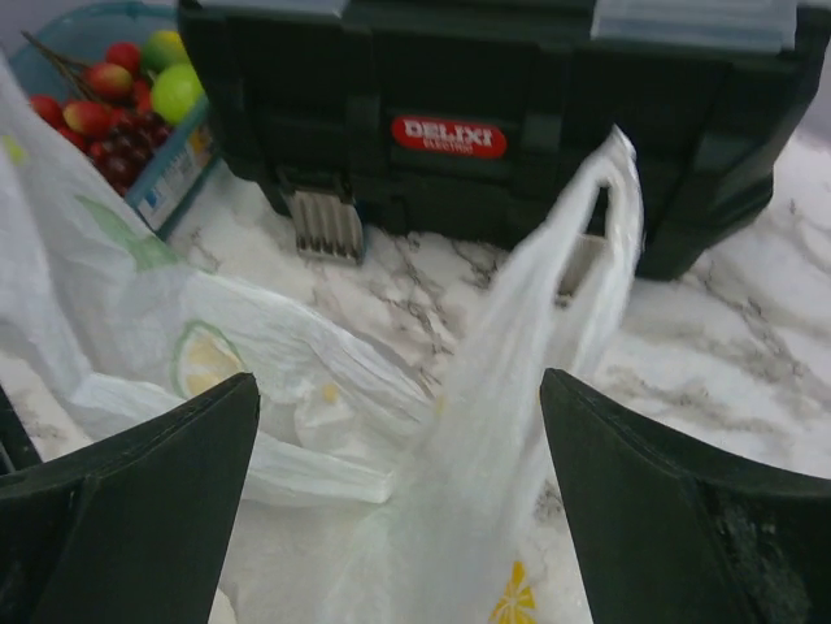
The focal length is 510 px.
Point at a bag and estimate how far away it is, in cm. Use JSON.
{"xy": [384, 510], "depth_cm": 26.0}
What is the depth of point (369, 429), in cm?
27.3
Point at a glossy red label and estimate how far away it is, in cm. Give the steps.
Pixel: (469, 139)
Edge pixels: (393, 130), (506, 144)
Size in the image = sqrt((506 - 393)**2 + (144 - 130)**2) = 114 px
Real size ~ 7.8 cm
Depth = focal length * real size / size in the image = 510 * 7.8 / 114 = 34.9 cm
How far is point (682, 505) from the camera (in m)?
0.070
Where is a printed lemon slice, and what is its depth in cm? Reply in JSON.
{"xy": [205, 358], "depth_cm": 27.5}
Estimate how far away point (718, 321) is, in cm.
41.4
